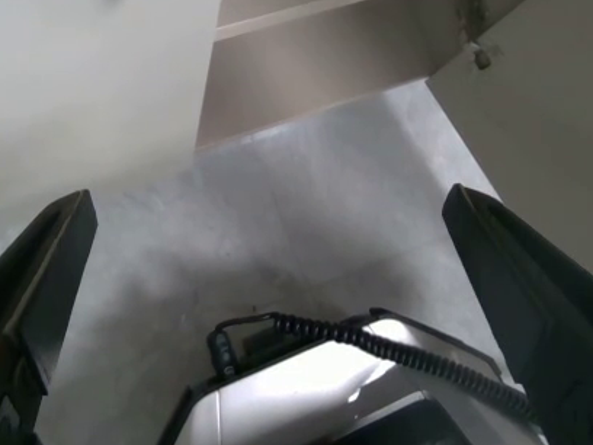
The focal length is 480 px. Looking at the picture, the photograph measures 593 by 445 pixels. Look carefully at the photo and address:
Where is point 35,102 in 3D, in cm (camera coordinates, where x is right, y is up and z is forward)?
(-16.5, 7.6, 27.8)

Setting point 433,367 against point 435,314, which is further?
point 435,314

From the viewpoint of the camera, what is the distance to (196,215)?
29.02 inches

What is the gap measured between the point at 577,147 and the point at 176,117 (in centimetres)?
46.2

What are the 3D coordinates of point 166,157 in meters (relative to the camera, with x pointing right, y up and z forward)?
(-0.156, 0.077, 0.547)

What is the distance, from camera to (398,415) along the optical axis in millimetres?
539

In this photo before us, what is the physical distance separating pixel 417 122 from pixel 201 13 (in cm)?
64.6

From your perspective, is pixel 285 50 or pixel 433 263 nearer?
pixel 285 50

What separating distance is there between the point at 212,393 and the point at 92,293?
0.291 meters

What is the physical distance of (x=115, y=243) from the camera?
0.695 metres

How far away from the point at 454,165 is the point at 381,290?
0.853ft

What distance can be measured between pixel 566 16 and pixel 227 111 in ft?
1.258

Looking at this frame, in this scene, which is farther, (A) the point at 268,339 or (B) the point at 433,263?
(B) the point at 433,263

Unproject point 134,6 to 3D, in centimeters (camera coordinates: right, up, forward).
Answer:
(-8.3, 11.0, 23.1)

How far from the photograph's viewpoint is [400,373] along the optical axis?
53.1cm

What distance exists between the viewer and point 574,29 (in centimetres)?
51.5

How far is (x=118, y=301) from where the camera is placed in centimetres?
68.8

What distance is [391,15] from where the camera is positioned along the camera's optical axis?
68.5 centimetres

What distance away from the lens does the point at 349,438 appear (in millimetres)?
529

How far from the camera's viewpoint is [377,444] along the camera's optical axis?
20.96 inches

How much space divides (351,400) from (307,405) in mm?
49
